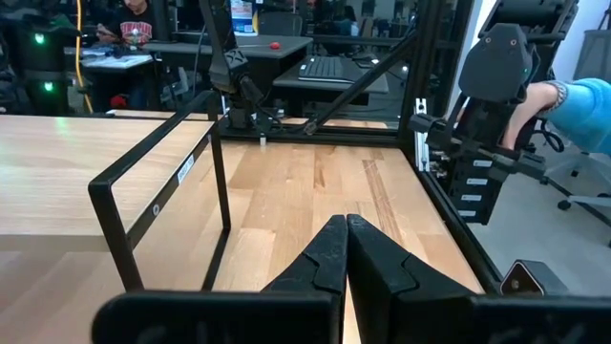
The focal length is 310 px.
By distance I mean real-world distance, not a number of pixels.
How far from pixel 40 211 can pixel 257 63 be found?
849 millimetres

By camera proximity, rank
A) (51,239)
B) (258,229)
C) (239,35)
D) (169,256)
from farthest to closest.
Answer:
(239,35)
(258,229)
(169,256)
(51,239)

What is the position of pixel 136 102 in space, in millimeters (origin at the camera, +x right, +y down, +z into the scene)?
(-1285, -539, 2288)

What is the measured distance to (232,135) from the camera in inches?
26.50

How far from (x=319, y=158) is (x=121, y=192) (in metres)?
0.447

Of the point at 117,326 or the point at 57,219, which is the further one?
the point at 57,219

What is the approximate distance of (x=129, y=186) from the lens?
209 mm

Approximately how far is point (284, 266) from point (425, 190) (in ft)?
0.973

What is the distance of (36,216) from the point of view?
17.5cm

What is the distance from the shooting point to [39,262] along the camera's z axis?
1.121 ft

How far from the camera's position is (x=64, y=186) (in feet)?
0.670

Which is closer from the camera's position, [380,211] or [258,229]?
[258,229]

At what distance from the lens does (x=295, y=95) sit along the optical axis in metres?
0.948

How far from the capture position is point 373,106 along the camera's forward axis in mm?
972

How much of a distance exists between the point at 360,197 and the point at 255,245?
0.195m

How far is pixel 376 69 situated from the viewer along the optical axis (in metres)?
0.610

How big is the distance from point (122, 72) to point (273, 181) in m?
1.689

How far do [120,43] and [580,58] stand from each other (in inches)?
140.19

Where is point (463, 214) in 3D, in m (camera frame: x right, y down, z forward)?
(0.371, 0.094, 0.734)

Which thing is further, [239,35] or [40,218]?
[239,35]

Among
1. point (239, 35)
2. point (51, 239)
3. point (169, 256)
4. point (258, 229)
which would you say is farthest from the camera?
point (239, 35)

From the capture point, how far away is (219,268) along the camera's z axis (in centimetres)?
34.8

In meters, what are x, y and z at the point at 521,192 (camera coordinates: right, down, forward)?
(1.575, 0.129, 2.259)
